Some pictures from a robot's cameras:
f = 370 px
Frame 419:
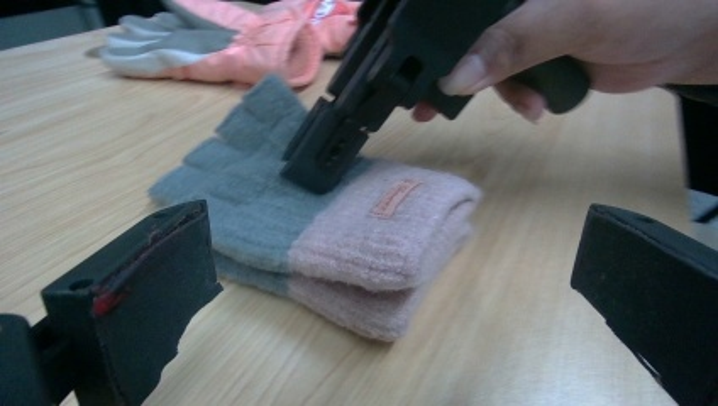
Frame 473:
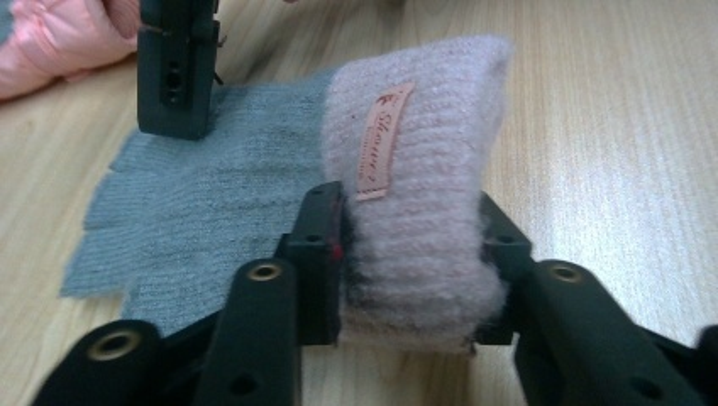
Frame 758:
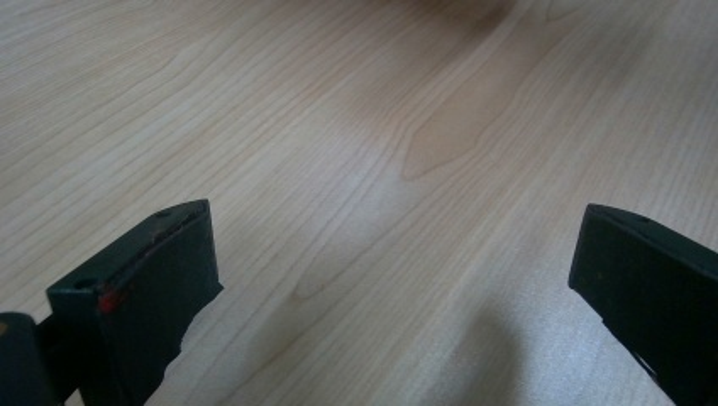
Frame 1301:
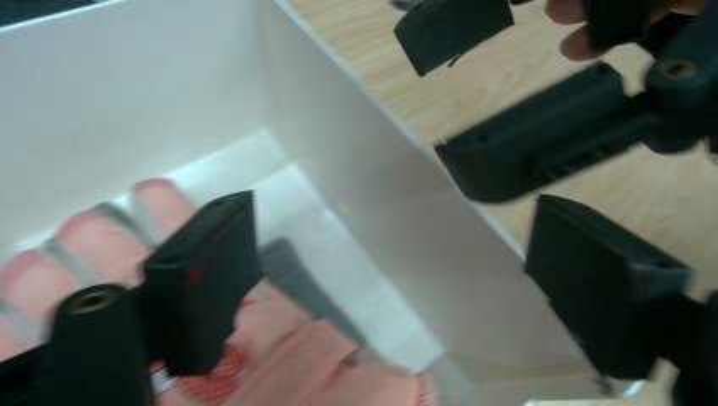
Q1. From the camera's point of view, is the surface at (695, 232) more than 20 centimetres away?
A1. yes

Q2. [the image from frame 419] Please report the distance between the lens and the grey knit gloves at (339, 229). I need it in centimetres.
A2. About 14.8 centimetres from the camera.

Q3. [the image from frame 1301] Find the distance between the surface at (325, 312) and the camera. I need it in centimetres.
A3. Looks like 26.6 centimetres.

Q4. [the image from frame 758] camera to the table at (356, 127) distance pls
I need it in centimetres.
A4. Estimated at 15.4 centimetres.

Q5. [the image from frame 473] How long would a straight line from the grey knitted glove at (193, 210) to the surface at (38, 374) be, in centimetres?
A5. Approximately 8.3 centimetres.

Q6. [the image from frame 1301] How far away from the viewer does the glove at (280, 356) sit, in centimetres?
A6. It's roughly 15.1 centimetres from the lens.

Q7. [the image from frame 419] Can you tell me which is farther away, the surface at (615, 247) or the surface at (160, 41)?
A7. Farther: the surface at (160, 41)

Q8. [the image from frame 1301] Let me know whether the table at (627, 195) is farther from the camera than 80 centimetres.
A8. no

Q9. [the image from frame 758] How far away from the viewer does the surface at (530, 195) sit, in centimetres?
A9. Maybe 13.6 centimetres.

